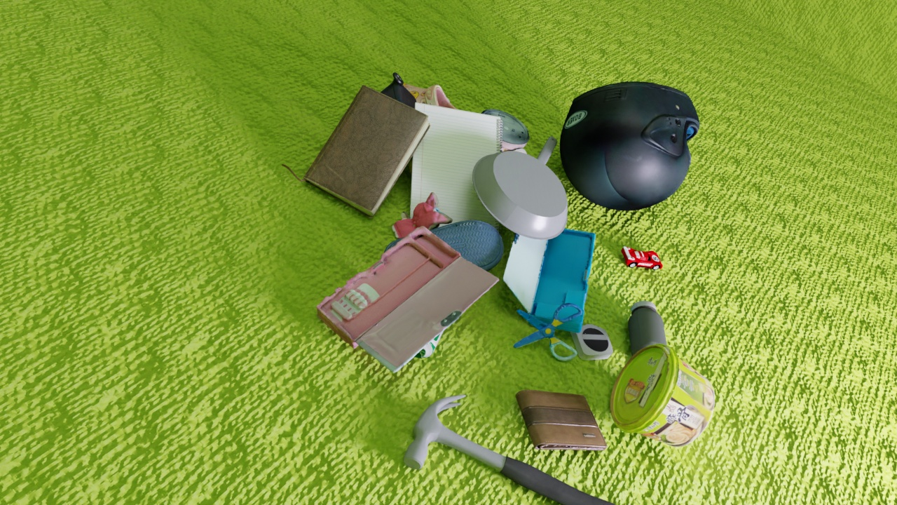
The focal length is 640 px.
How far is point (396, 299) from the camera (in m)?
0.962
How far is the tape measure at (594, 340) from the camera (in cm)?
109.4
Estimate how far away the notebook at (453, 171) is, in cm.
121.2
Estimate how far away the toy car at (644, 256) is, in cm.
128.3
